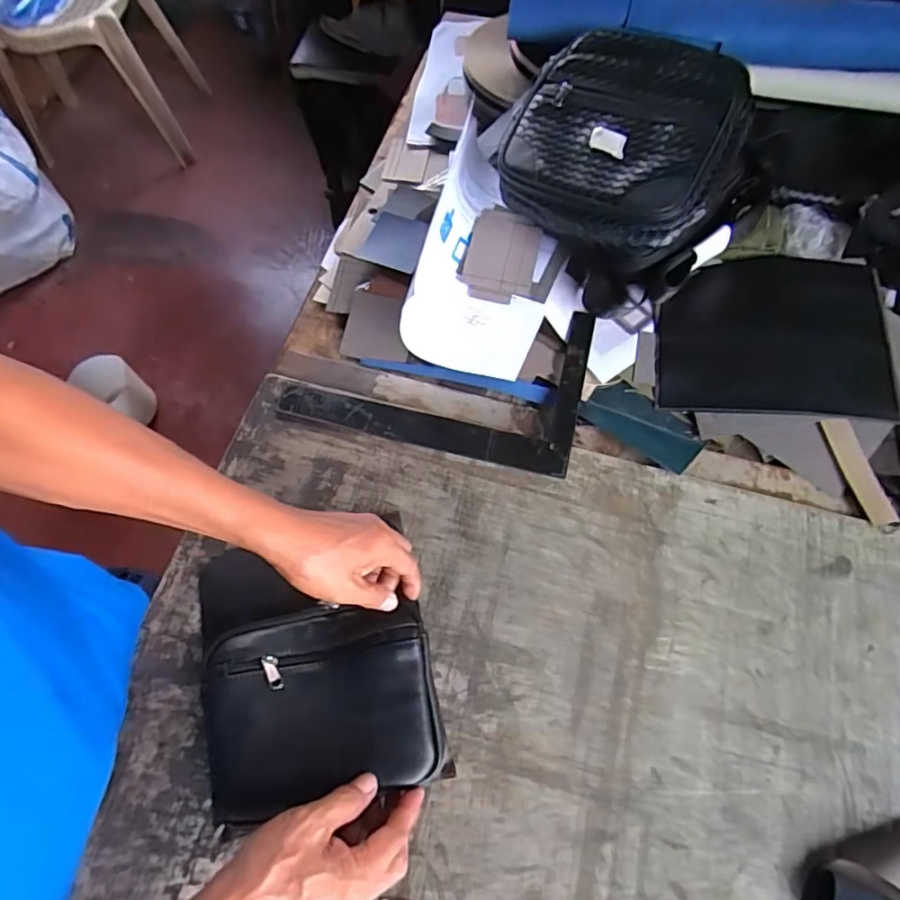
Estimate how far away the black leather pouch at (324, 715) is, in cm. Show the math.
Edge pixels: (205, 731), (435, 688)
True size ≈ 19.1 cm
Size in pixels = √((435 − 205)² + (731 − 688)²) = 234 px
Focal length ≈ 560 px
Distance = focal length × true size / size in pixels = 560 × 19.1 / 234 = 45.7 cm
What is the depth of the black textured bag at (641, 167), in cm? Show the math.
Edge pixels: (497, 149), (745, 148)
True size ≈ 27.1 cm
Size in pixels = √((745 − 497)² + (149 − 148)²) = 248 px
Distance = focal length × true size / size in pixels = 560 × 27.1 / 248 = 61.2 cm
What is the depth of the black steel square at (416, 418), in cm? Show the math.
Edge pixels: (281, 374), (575, 428)
True size ≈ 32.4 cm
Size in pixels = √((575 − 281)² + (428 − 374)²) = 299 px
Distance = focal length × true size / size in pixels = 560 × 32.4 / 299 = 60.7 cm
